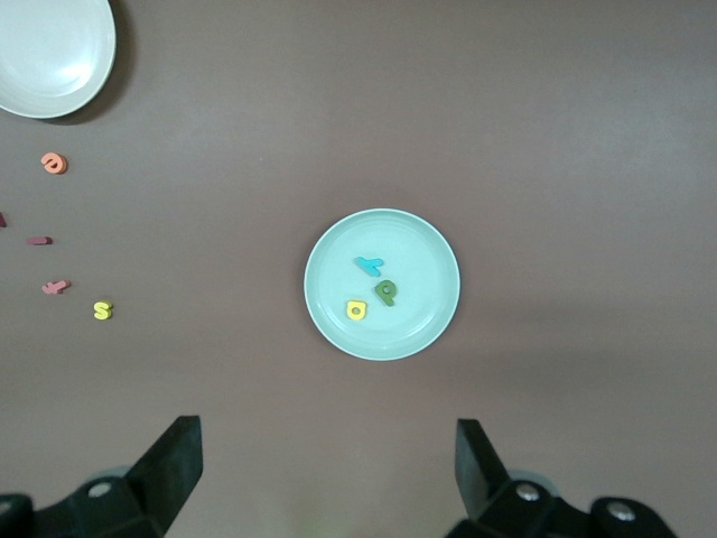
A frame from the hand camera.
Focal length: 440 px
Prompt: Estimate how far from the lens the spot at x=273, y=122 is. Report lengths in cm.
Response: Depth: 54.4 centimeters.

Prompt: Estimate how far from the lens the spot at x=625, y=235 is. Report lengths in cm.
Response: Depth: 56.1 centimeters.

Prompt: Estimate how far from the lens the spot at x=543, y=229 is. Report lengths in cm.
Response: Depth: 56.1 centimeters.

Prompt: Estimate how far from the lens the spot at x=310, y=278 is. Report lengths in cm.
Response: Depth: 55.8 centimeters.

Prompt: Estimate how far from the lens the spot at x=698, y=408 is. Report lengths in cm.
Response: Depth: 60.0 centimeters.

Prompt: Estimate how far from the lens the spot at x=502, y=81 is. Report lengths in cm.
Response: Depth: 53.0 centimeters.

